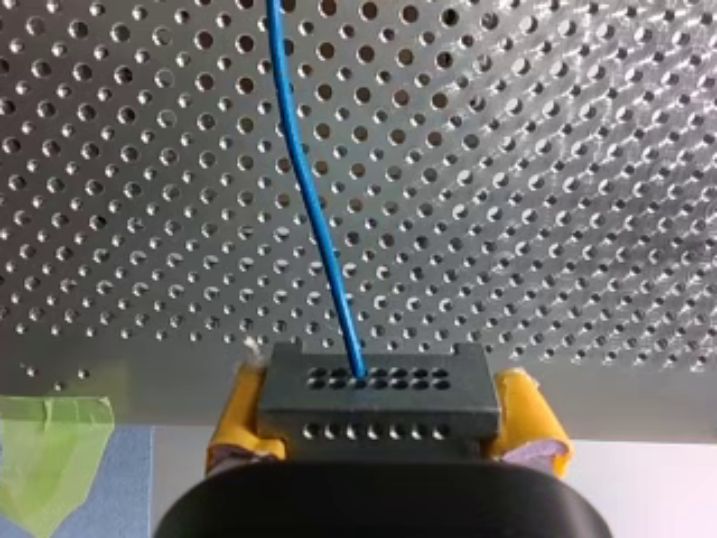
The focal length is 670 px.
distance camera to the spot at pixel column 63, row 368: 41.9 cm
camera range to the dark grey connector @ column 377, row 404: 11.5 cm
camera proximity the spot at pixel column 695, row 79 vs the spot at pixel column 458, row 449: The spot at pixel column 458, row 449
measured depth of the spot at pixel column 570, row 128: 36.7 cm
